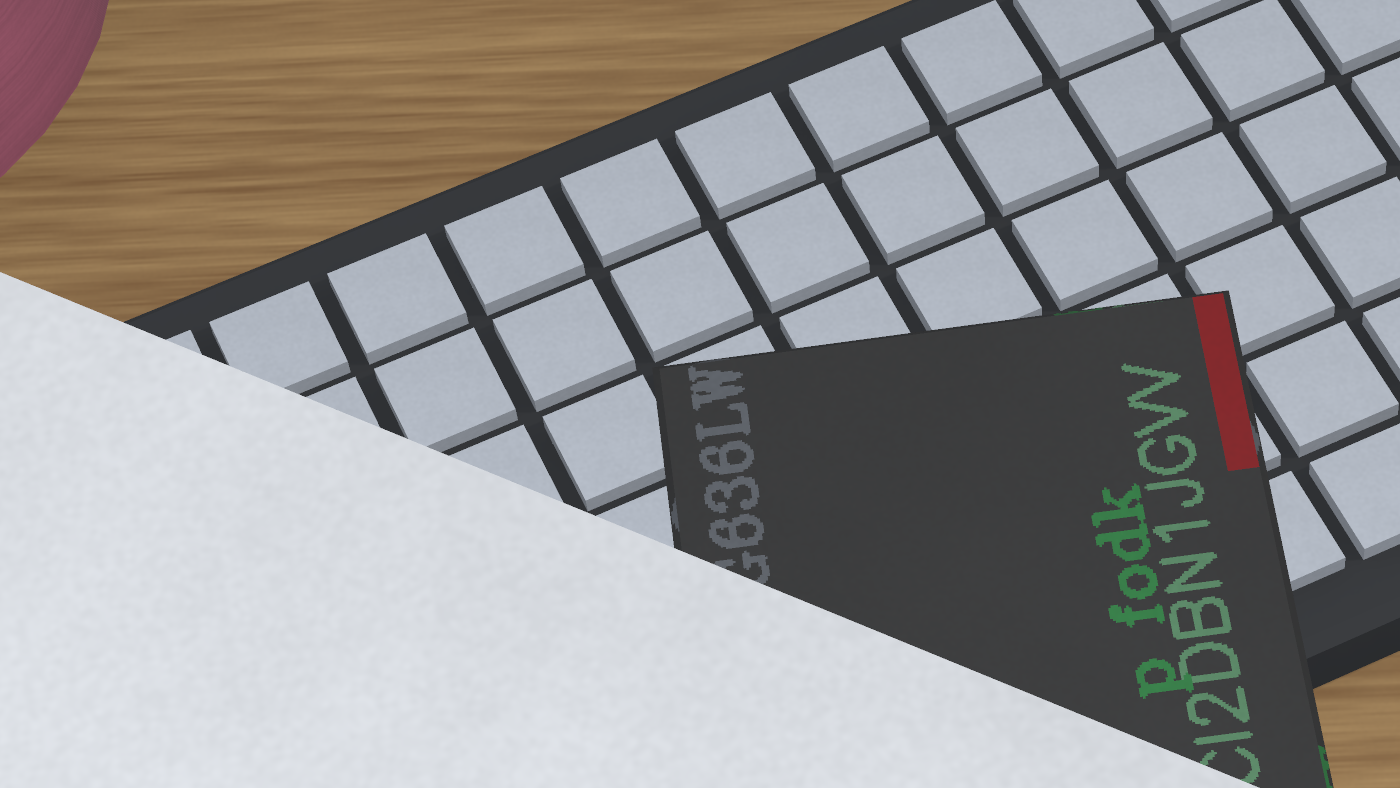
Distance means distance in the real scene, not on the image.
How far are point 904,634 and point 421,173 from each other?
0.241 metres

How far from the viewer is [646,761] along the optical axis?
0.258 metres

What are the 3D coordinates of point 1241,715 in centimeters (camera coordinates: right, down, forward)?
(5.6, 3.3, 44.7)

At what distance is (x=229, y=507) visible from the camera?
0.886ft

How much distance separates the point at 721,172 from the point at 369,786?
0.400 meters

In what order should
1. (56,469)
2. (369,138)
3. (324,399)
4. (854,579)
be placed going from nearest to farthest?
(56,469) → (854,579) → (324,399) → (369,138)

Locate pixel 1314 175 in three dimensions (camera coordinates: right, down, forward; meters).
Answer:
(0.091, -0.032, 0.645)

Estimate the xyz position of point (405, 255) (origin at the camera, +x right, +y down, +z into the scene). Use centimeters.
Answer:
(-4.4, -2.1, 65.1)

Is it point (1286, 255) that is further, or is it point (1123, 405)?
point (1286, 255)

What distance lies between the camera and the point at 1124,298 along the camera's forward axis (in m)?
0.636

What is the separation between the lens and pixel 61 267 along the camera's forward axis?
675 mm

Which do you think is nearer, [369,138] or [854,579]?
[854,579]

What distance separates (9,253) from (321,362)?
0.215 feet

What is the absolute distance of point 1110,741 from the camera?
0.256 meters

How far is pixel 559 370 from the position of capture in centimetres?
63.7

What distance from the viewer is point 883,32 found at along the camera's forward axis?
26.37 inches

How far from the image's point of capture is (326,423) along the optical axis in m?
0.273

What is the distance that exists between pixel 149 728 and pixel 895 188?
39.6cm

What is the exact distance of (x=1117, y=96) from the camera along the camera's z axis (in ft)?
2.153

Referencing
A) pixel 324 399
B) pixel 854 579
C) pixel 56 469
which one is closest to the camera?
pixel 56 469

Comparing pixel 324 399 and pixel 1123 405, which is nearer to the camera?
pixel 1123 405

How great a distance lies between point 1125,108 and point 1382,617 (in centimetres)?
9.3

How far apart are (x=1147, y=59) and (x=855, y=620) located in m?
0.222
